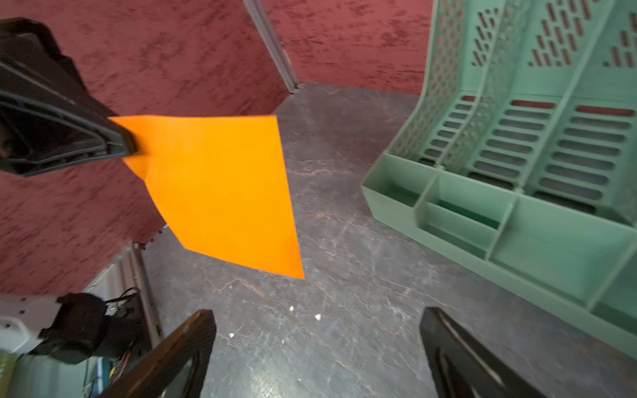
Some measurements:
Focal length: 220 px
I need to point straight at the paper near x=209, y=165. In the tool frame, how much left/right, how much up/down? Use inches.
left 2.4 in, up 1.8 in

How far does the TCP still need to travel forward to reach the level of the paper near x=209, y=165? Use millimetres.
58 mm

